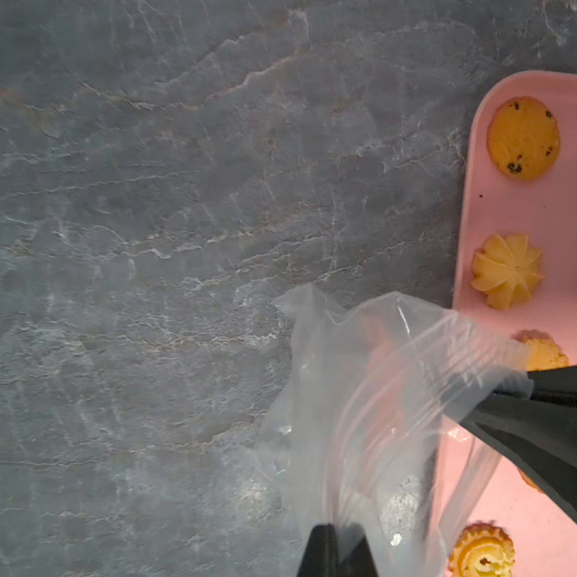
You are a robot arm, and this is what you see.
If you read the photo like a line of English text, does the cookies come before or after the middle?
after
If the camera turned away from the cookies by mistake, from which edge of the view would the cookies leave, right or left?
right
